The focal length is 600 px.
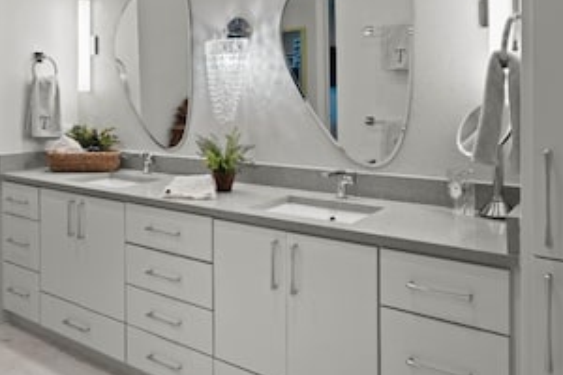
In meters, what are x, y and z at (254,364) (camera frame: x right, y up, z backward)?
(-0.11, -0.62, -2.22)

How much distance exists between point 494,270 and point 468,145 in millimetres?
558

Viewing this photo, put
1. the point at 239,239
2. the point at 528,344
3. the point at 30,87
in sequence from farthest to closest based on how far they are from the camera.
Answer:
the point at 30,87
the point at 239,239
the point at 528,344

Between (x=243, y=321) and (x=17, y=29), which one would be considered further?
(x=17, y=29)

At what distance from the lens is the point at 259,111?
2761mm

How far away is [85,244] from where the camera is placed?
8.89 ft

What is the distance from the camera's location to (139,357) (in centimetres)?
257

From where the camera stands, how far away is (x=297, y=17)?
2576mm

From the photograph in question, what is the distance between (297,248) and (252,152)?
2.81ft

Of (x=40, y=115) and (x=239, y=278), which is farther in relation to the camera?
(x=40, y=115)

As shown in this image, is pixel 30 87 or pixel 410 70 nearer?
pixel 410 70

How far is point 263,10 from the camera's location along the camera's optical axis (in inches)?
105

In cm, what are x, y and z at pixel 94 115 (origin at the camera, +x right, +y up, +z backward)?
(-110, 42, -338)

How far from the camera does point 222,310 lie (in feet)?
7.45

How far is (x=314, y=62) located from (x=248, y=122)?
44cm

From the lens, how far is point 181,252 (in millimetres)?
2361

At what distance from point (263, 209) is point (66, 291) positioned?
3.75 feet

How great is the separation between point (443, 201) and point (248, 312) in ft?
2.72

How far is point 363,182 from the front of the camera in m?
2.51

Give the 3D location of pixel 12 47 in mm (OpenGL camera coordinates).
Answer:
(-1459, 750, -3013)

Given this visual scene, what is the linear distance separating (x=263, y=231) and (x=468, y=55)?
97 cm

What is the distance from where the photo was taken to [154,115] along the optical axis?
3.12 metres

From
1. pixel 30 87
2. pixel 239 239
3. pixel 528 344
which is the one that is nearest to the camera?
pixel 528 344
